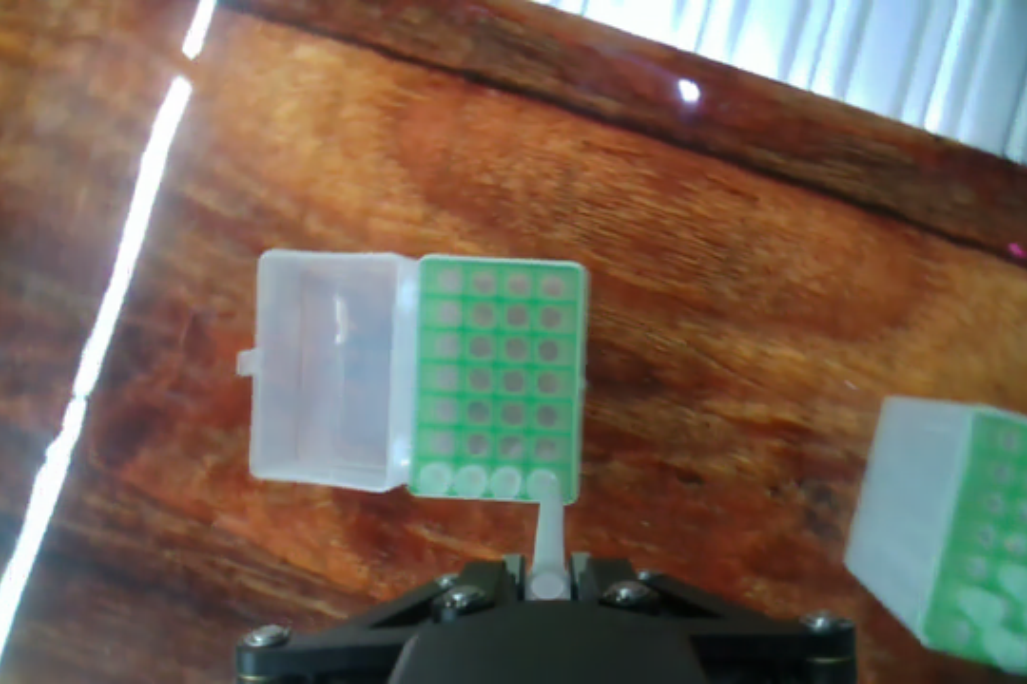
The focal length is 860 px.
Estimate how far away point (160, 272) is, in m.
0.57
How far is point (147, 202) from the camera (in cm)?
57.0
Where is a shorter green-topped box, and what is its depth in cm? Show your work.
Pixel: (503, 304)
Edges: (493, 498), (505, 259)
Size in the image = sqrt((505 - 493)**2 + (498 - 259)**2) = 239 px
Real size ~ 12.2 cm
Distance = focal length * real size / size in the image = 860 * 12.2 / 239 = 43.9 cm
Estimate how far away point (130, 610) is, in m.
0.57
